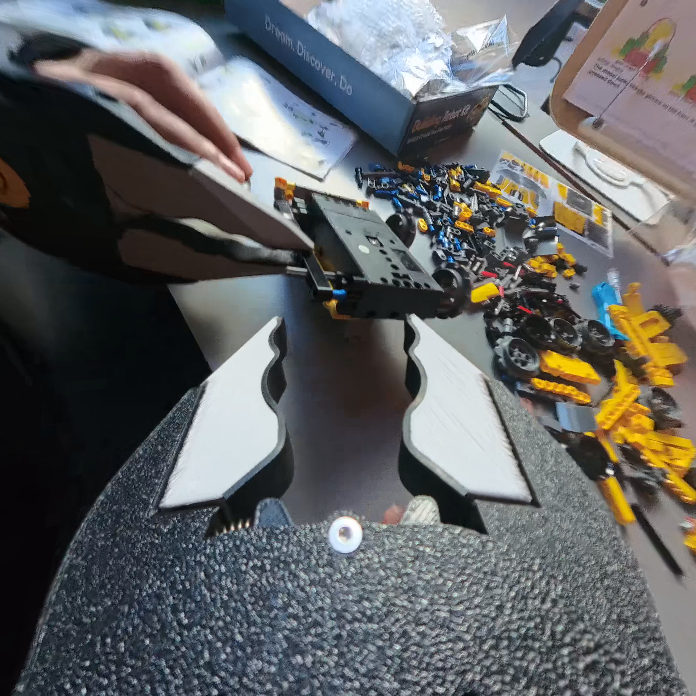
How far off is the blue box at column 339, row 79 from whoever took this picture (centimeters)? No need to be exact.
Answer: around 34 cm
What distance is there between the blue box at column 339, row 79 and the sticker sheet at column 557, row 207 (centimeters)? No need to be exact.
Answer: around 33 cm
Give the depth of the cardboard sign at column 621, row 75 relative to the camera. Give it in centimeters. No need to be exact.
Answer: around 36 cm
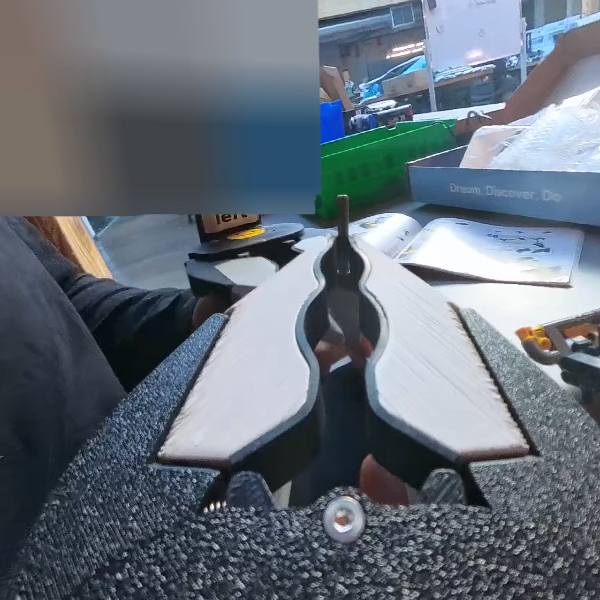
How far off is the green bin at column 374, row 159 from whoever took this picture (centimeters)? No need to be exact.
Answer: around 60 cm
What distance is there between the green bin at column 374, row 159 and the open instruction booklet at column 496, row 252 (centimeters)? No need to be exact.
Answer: around 31 cm
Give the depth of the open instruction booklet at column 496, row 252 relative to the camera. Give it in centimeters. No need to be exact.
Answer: around 36 cm
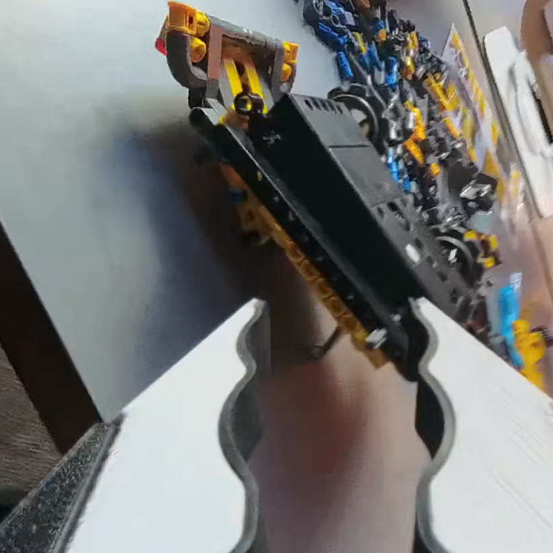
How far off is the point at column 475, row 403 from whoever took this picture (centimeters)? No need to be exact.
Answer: around 9 cm
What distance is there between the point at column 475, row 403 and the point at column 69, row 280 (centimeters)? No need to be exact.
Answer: around 13 cm
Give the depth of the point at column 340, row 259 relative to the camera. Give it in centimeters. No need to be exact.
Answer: around 19 cm
